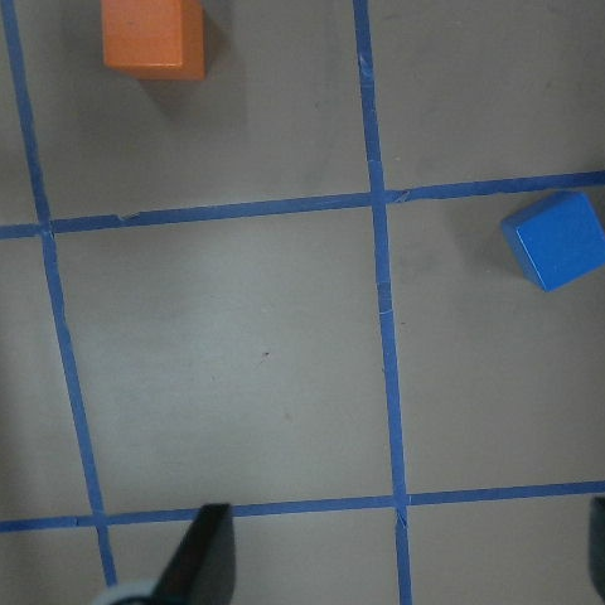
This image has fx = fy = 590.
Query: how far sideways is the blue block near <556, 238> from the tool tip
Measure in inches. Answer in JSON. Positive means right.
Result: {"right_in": 4.3}
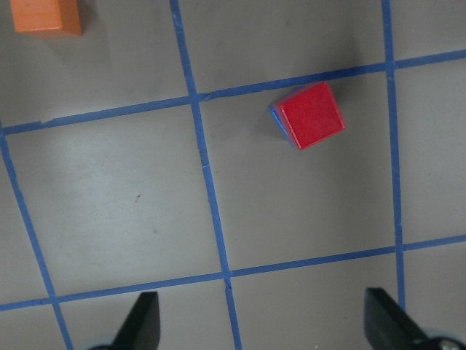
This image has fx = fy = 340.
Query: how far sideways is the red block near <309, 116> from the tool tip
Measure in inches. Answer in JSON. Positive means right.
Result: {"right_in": 2.3}
